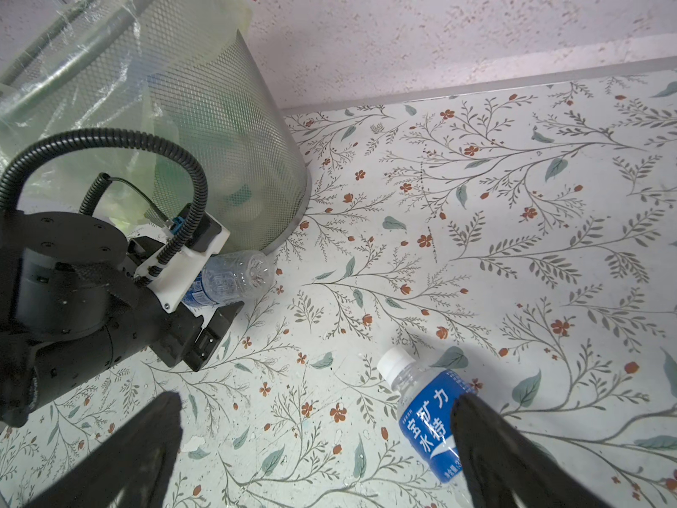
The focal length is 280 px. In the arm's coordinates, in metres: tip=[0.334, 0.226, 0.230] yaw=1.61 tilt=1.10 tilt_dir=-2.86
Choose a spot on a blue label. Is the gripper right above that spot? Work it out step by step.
Blue label: at (424, 422)
Going straight down, the gripper lands at: (407, 433)
Gap right in the image ≈ 0.015 m
Gap up in the image ≈ 0.006 m
Image right, in the arm's axes = (cos(yaw), sin(yaw)) = (cos(1.61), sin(1.61)) = (-0.039, 0.999)
Image up, in the arm's axes = (-sin(yaw), cos(yaw)) = (-0.999, -0.039)
Move = gap right × image right + gap up × image up = 0.015 × (-0.039, 0.999) + 0.006 × (-0.999, -0.039) = (-0.007, 0.015) m
Target = tip + move = (0.334, 0.226) + (-0.007, 0.015) = (0.327, 0.241) m
Distance to move = √((-0.007)² + 0.015²) = 0.017 m
Lined up (within 0.02 m)? 0.017 < 0.02, so yes
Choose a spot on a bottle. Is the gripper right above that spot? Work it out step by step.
Bottle: at (430, 387)
Going straight down, the gripper lands at: (407, 433)
Gap right in the image ≈ 0.024 m
Gap up in the image ≈ 0.028 m
Image right, in the arm's axes = (cos(yaw), sin(yaw)) = (cos(1.61), sin(1.61)) = (-0.039, 0.999)
Image up, in the arm's axes = (-sin(yaw), cos(yaw)) = (-0.999, -0.039)
Move = gap right × image right + gap up × image up = 0.024 × (-0.039, 0.999) + 0.028 × (-0.999, -0.039) = (-0.029, 0.023) m
Target = tip + move = (0.334, 0.226) + (-0.029, 0.023) = (0.305, 0.249) m
Distance to move = √((-0.029)² + 0.023²) = 0.037 m
Lined up (within 0.02 m)? 0.037 ≥ 0.02, so no
